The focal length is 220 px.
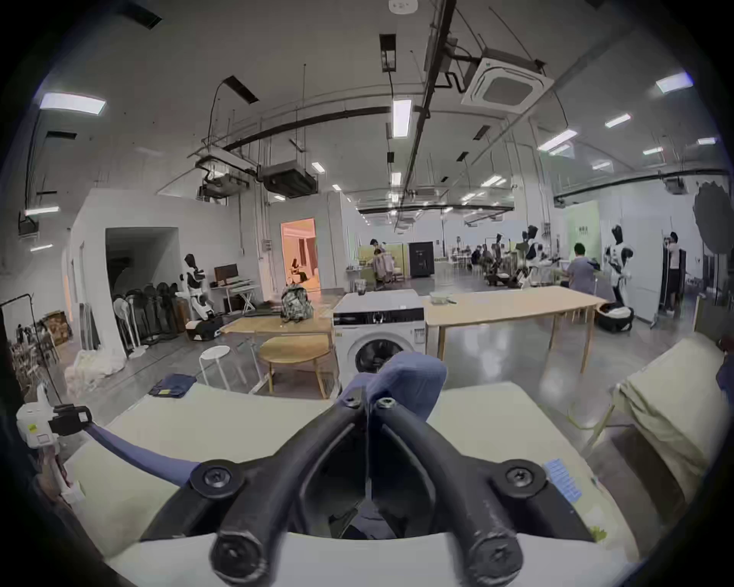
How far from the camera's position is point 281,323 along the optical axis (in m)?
1.601

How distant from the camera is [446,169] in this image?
752.8 centimetres

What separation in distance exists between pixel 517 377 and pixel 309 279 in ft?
20.683

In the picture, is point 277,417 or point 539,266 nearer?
point 277,417

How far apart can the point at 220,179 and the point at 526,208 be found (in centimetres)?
825.5

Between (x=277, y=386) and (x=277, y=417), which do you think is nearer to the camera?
(x=277, y=417)

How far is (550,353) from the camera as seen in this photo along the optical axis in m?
1.901

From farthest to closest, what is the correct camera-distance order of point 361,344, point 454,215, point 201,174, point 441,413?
point 454,215, point 201,174, point 361,344, point 441,413

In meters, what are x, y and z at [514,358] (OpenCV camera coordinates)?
(1.688, 0.740, 2.052)

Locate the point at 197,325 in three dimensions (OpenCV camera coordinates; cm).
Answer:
(-295.1, 56.1, 302.8)

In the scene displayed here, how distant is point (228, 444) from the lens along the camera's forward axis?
1.961ft

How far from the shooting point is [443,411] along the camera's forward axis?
2.503 ft

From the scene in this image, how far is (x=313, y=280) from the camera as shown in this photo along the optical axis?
6.865 meters

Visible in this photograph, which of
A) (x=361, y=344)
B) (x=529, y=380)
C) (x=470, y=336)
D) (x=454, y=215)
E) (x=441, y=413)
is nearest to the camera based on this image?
(x=441, y=413)

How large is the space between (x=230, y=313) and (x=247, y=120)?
5028mm

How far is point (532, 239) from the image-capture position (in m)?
3.179

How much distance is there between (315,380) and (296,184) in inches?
197.03

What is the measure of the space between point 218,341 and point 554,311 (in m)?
4.474

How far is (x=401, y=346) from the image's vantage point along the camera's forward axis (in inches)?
54.46

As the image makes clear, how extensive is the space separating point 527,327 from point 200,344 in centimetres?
538.4

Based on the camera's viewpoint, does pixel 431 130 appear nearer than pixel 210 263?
No

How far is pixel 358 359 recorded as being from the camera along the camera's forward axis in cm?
144.9

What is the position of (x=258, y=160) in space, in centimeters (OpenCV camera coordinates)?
(-307.2, -377.2, 490.6)
